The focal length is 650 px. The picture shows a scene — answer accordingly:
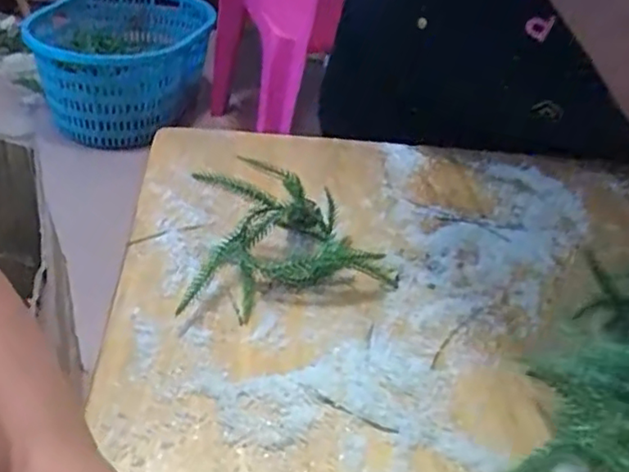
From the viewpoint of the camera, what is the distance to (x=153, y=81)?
6.116 ft

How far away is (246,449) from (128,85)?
170.4cm

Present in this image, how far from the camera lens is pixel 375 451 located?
341 mm

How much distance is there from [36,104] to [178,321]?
192.5 centimetres

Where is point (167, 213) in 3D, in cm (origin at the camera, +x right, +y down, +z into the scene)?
(-11.0, -1.7, 47.8)

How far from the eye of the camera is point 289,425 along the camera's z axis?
0.346 metres

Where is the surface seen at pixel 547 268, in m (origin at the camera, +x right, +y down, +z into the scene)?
(0.171, 0.024, 0.486)

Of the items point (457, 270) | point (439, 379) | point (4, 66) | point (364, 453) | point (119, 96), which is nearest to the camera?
point (364, 453)

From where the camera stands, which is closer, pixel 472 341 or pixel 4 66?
pixel 472 341

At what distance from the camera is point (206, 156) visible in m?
0.537

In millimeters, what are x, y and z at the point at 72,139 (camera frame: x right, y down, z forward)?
(-749, -298, 1959)

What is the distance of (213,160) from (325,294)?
0.558ft

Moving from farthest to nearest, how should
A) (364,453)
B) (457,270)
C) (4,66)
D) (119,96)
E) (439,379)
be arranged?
1. (4,66)
2. (119,96)
3. (457,270)
4. (439,379)
5. (364,453)

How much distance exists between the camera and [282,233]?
469 millimetres

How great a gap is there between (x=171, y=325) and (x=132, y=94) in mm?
1613

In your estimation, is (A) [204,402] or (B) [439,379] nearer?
(A) [204,402]

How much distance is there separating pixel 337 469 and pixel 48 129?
6.369ft

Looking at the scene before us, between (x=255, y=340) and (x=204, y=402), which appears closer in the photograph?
(x=204, y=402)

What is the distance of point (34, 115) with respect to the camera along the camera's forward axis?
206.6 cm

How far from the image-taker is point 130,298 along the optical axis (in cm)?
40.7

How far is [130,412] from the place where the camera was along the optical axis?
0.344 m

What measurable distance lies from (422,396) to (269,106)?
5.993 ft

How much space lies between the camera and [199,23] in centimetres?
214.9
